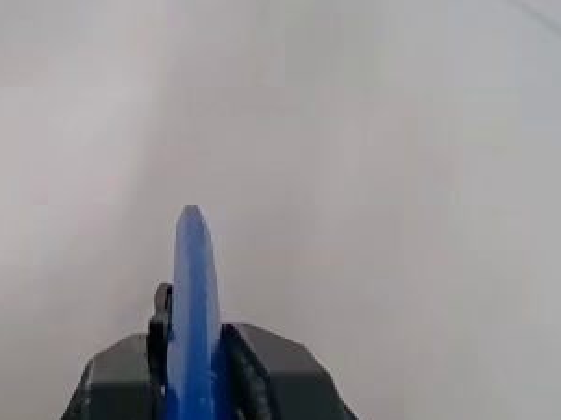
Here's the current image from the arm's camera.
What's the depth to the cutter at (193, 341) (millimeters)? -> 81
Is the spot at (167, 332) out past 50 millimetres from the camera? Yes or no? -> yes
Report the depth value at the spot at (171, 330). [millimeters] -> 86
Give me the direct distance from the cutter at (193, 341) to the spot at (171, 330). [millimeters] -> 6
how far away is the spot at (271, 389) from the spot at (165, 346)
[millimeters] -> 17
In this picture, how far from the camera is the spot at (165, 346) (millimeters)? -> 84
I need to know: is the spot at (271, 389) over 55 millimetres from the camera? Yes or no? -> yes
